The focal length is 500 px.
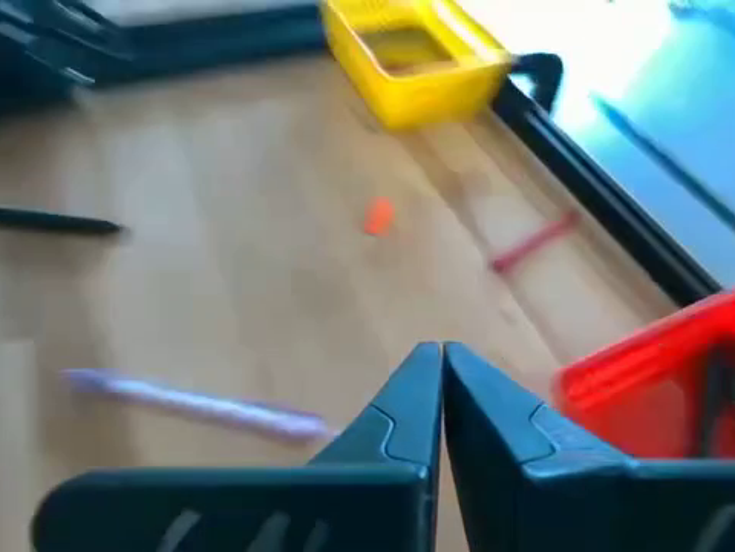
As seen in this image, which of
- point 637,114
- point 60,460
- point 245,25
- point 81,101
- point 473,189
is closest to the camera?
point 60,460

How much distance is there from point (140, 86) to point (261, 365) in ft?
0.90

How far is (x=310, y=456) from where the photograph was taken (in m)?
0.24

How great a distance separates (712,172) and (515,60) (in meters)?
1.66

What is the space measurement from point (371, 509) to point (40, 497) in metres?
0.26

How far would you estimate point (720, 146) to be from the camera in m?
1.73

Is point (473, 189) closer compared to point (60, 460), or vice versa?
point (60, 460)

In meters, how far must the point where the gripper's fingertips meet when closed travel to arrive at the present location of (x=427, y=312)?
0.19

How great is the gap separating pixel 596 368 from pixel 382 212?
0.550 ft

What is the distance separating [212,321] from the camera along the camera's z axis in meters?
0.29

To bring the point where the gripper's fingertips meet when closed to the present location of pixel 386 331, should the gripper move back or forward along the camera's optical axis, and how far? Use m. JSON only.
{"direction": "forward", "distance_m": 0.179}

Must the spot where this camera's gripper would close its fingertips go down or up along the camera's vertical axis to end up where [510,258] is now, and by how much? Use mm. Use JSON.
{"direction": "up", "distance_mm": 30}

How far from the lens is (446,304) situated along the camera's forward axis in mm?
300

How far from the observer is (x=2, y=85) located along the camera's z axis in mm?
375

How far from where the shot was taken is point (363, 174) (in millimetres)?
363

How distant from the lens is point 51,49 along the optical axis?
14.90 inches

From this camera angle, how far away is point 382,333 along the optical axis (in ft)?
0.94

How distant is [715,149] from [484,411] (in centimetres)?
212.8

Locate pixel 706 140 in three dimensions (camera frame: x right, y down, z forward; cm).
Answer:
(125.6, -50.2, 174.7)

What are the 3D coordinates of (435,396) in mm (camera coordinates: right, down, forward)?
(11, 19, 77)

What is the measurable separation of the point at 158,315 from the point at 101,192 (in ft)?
0.36

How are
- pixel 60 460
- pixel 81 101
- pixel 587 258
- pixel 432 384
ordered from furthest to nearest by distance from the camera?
pixel 81 101 → pixel 587 258 → pixel 60 460 → pixel 432 384

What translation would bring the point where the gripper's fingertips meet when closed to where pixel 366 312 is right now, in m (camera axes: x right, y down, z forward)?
(-0.017, 0.003, 0.186)

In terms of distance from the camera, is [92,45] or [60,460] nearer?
[60,460]

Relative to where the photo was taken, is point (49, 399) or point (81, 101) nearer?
point (49, 399)

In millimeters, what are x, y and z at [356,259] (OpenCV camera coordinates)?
(-7, -10, 317)

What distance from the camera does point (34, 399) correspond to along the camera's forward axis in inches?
10.07
